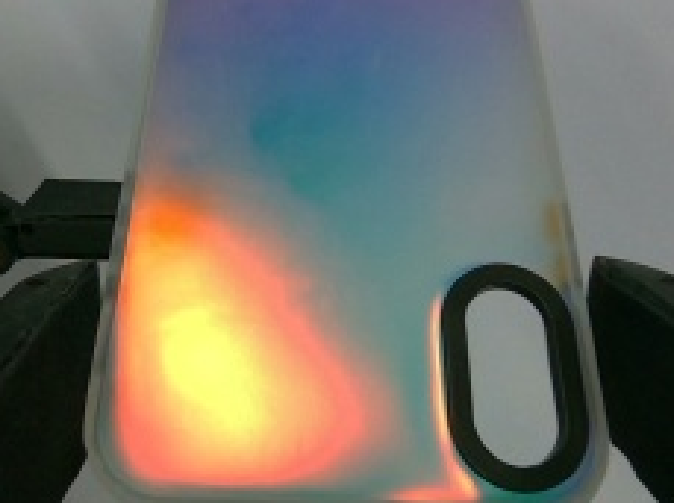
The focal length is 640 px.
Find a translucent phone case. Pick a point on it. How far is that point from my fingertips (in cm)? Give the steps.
Where the fingertips would meet: at (337, 291), depth ≈ 11.2 cm
Translucent phone case: at (345, 195), depth ≈ 8.6 cm
Forward = object depth − fingertip depth = 8.6 − 11.2 = -2.6 cm
Right of the fingertips ≈ -0.1 cm
Down from the fingertips ≈ -1.4 cm
Total distance = √(forward² + right² + down²) = √((-2.6)² + (-0.1)² + (-1.4)²) = 3.0 cm
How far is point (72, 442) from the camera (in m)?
0.081
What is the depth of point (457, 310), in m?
0.079
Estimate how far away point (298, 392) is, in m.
0.075
